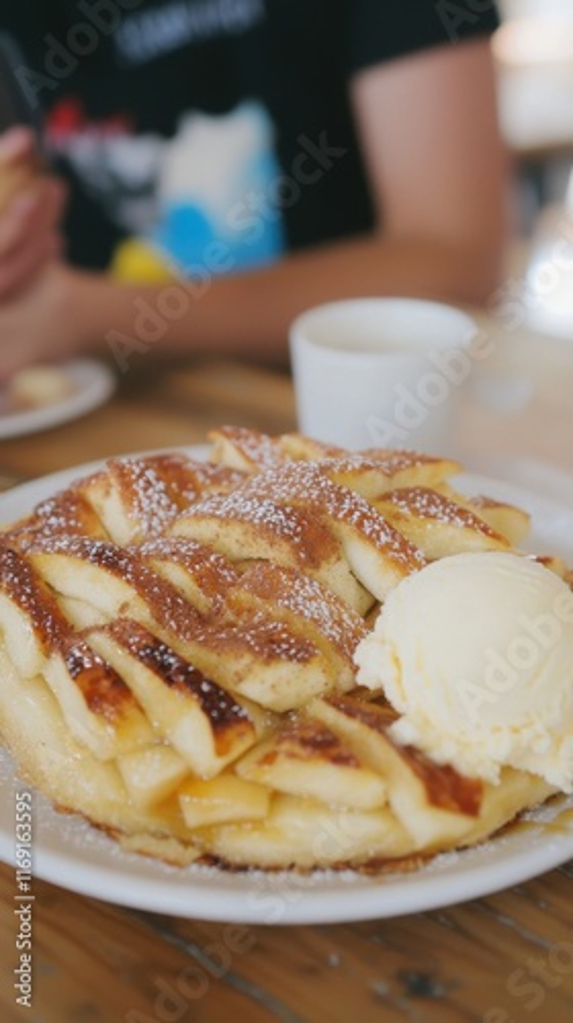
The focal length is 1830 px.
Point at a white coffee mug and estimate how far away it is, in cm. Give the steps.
Pixel: (381, 373)
Endpoints: (293, 373), (469, 371)
Span in pixels = √((469 − 293)² + (373 − 371)²) = 176 px
True span ≈ 7.8 cm
Depth = focal length × true span ÷ span in pixels = 1830 × 7.8 ÷ 176 = 81.1 cm
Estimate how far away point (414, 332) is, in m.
0.841
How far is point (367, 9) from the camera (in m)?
1.075
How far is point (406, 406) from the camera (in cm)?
80.5
